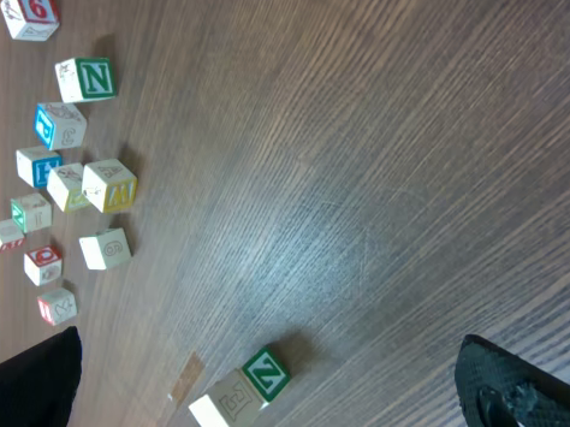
How much space is there between your fingertips and the topmost cube located at <30, 16>?
About 13.9 in.
How much space is there between your fingertips and the yellow-faced cube located at <108, 178>?
About 10.0 in.
